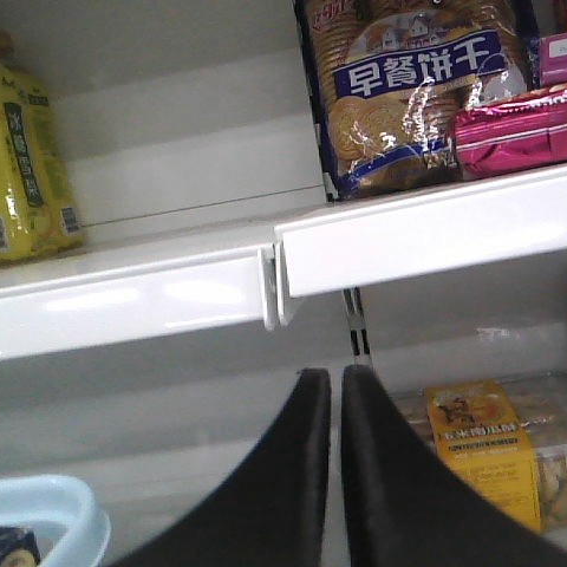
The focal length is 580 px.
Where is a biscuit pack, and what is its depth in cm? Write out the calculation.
Position in the image: (408, 90)
Endpoints: (312, 102), (527, 65)
Size in pixels = √((527 - 312)² + (102 - 65)²) = 218 px
Real size ≈ 18.7 cm
Depth = focal length · real size / size in pixels = 580 · 18.7 / 218 = 49.8 cm
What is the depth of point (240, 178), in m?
0.61
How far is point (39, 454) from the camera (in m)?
0.70
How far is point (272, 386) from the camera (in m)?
0.65
